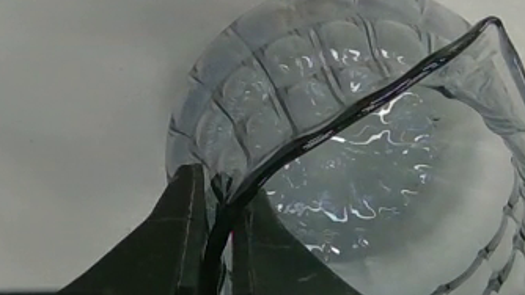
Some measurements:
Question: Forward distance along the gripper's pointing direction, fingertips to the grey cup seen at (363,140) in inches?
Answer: 1.2

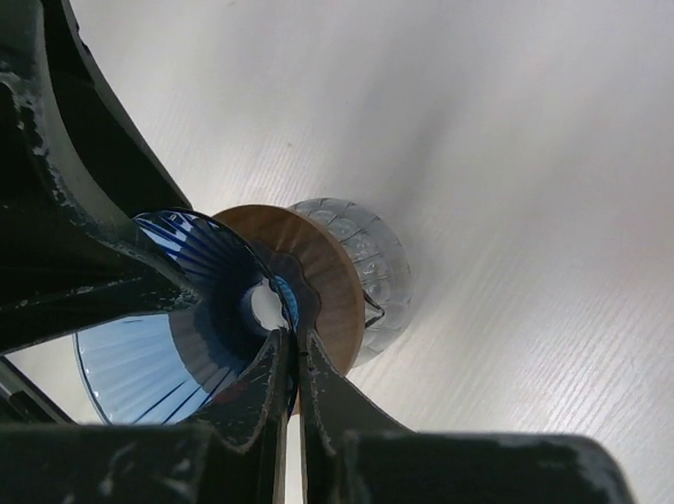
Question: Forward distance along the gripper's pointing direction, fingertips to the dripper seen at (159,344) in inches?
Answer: 1.1

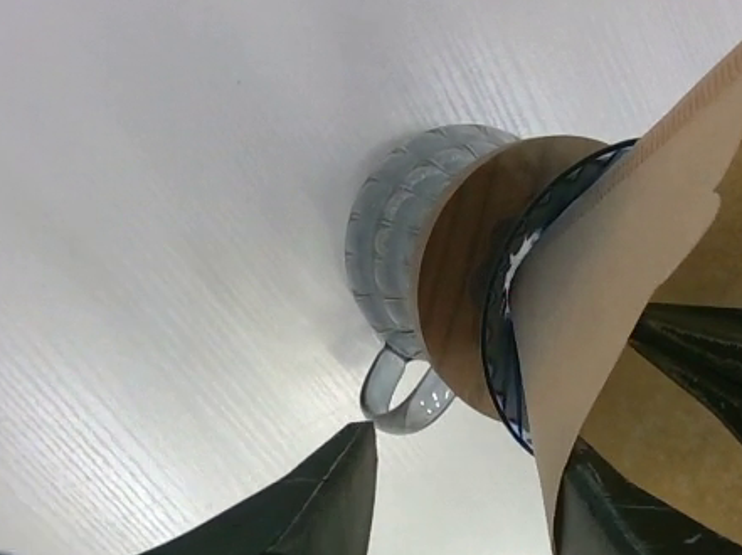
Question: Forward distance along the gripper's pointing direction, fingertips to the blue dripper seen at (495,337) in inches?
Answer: 1.4

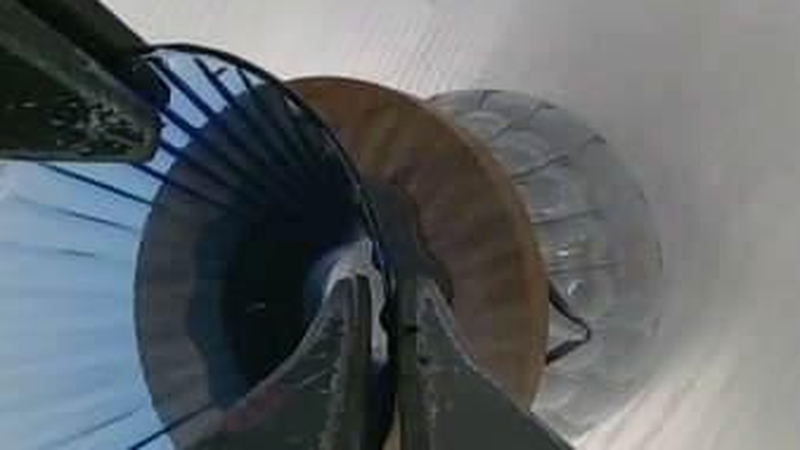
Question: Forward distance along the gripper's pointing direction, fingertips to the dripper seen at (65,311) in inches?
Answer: 0.7

